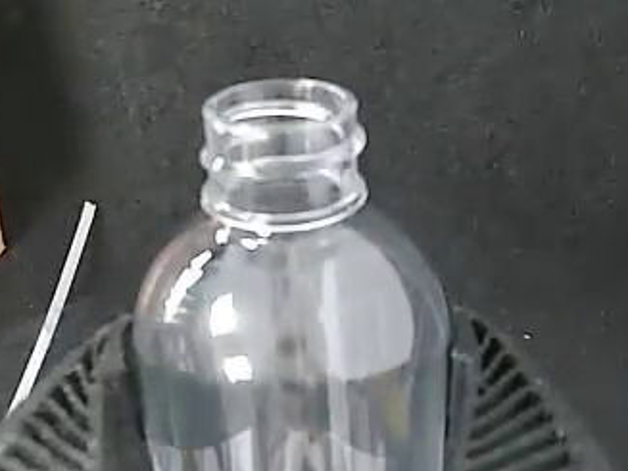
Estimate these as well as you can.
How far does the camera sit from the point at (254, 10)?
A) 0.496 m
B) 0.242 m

B)

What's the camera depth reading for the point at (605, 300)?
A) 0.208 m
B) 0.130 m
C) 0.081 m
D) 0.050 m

A)

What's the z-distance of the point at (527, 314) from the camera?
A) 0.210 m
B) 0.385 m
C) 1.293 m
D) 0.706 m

A)

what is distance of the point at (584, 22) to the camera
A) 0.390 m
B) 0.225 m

B)

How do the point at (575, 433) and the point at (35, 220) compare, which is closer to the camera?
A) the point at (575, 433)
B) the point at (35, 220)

A)

